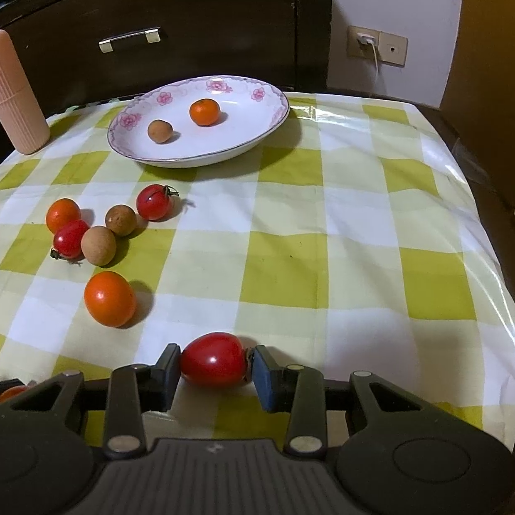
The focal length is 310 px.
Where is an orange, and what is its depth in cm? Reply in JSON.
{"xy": [111, 304], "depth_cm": 17.8}
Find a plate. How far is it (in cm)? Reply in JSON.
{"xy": [254, 109], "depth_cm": 29.7}
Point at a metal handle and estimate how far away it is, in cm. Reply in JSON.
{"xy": [129, 39], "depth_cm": 31.6}
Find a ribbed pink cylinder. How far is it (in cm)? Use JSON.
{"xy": [9, 107], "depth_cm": 28.3}
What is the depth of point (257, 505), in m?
0.041
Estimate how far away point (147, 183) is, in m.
0.270
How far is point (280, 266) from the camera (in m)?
0.201
